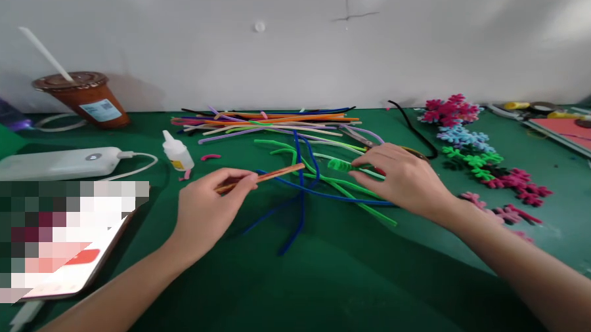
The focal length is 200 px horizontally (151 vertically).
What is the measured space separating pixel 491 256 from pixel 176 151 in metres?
0.415

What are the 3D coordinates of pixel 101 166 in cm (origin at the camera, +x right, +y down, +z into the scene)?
(-30.0, -0.1, 32.8)

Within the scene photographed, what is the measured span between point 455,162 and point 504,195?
97 millimetres

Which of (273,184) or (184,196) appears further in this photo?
(273,184)

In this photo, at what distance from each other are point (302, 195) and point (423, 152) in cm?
28.3

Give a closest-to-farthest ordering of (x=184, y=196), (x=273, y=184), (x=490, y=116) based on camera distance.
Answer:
(x=184, y=196)
(x=273, y=184)
(x=490, y=116)

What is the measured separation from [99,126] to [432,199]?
2.032 ft

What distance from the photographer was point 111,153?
0.351 meters

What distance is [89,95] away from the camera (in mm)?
369

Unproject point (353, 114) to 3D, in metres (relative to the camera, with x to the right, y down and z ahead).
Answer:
(0.152, -0.178, 0.514)

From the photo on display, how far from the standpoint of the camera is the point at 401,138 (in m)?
0.436

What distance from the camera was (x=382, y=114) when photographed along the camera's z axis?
50.8 cm

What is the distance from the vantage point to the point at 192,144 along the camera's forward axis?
40.8 centimetres

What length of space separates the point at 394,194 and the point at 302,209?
0.124 meters

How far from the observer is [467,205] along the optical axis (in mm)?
209

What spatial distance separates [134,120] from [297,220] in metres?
0.475

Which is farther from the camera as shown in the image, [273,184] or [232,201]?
[273,184]

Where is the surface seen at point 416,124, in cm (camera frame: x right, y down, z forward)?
(29.9, -13.4, 47.9)

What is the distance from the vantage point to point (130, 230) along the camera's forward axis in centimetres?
26.8

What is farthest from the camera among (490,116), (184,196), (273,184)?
(490,116)

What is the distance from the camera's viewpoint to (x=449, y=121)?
0.445 metres

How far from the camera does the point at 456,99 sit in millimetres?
438
